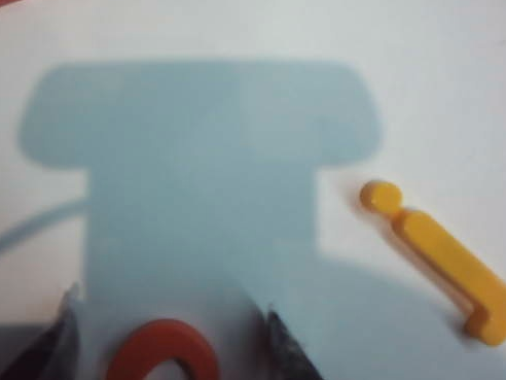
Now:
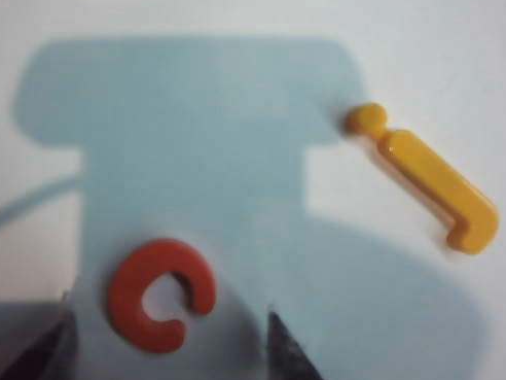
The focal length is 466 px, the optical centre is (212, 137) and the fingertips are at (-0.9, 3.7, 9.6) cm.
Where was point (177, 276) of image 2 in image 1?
[179, 364]
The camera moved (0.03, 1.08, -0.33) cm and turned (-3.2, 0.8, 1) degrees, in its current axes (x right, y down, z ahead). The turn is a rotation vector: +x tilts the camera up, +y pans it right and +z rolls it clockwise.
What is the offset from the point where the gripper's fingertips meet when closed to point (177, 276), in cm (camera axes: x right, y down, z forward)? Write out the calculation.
Match in image 1: (179, 364)
Lens distortion: small
Without the rotation = (179, 364) rotated by (3.2, -0.8, -1) degrees = (177, 333)
Shift in y = 333 - 276 = 57 px
Pixels from centre = 333 - 137 = 196 px
Depth = (focal length * move down - pixels from centre * move ahead) / shift = (466 * 1.08 - 196 * (-0.33)) / 57 = (503.28 - (-64.68)) / 57 = 567.96 / 57 = 10.0 cm
Right of the camera = (x - centre x) * depth / focal length = (177 - 212) * 10.0 / 466 = -0.8 cm
Down from the camera = (y - centre y) * depth / focal length = (276 - 137) * 10.0 / 466 = 3.0 cm
From the fingertips = (right, down, depth) - fingertips = (-0.8, 3.0, 10.0) - (-0.9, 3.7, 9.6) = (0.1, -0.7, 0.4) cm
Would closing now pinch that exact spot? maybe
